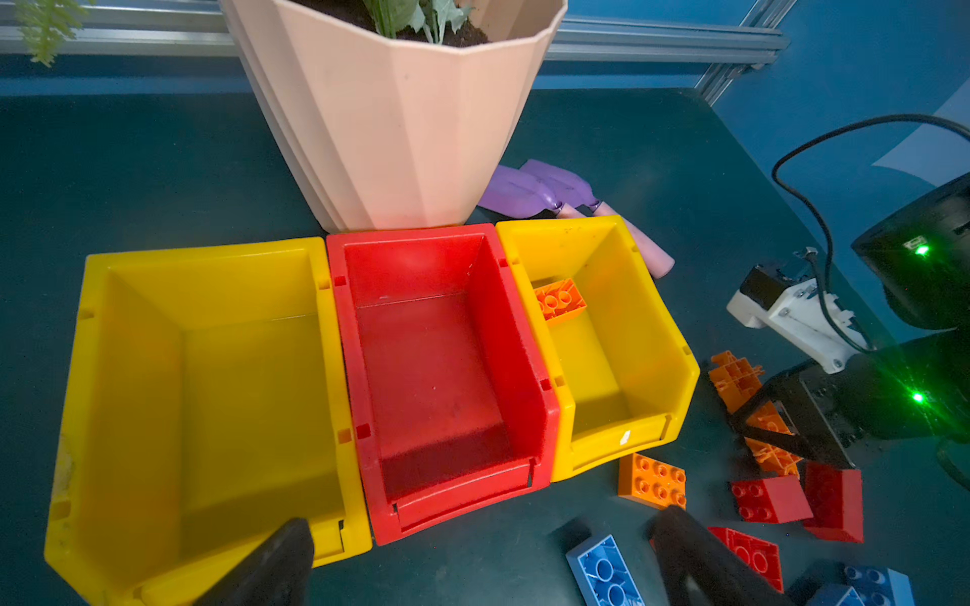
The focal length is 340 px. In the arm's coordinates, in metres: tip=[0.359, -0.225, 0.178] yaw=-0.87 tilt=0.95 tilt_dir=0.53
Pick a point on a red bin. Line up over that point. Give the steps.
Red bin: at (456, 504)
Where the gripper would land: (425, 516)
Offset right in the image ≈ 0.020 m
Offset up in the image ≈ 0.007 m
Image right, in the arm's axes = (cos(yaw), sin(yaw)) = (cos(-0.87), sin(-0.87)) = (0.645, -0.764)
Image up, in the arm's axes = (-sin(yaw), cos(yaw)) = (0.764, 0.645)
Move = offset right · image right + offset up · image up = 0.020 · (0.645, -0.764) + 0.007 · (0.764, 0.645) = (0.018, -0.011) m
Target = tip + move = (0.359, -0.225) + (0.018, -0.011) = (0.377, -0.236) m
Distance to move = √(0.018² + (-0.011)²) = 0.021 m
Lined up to begin with (within 0.02 m)? 0.021 ≥ 0.02, so no
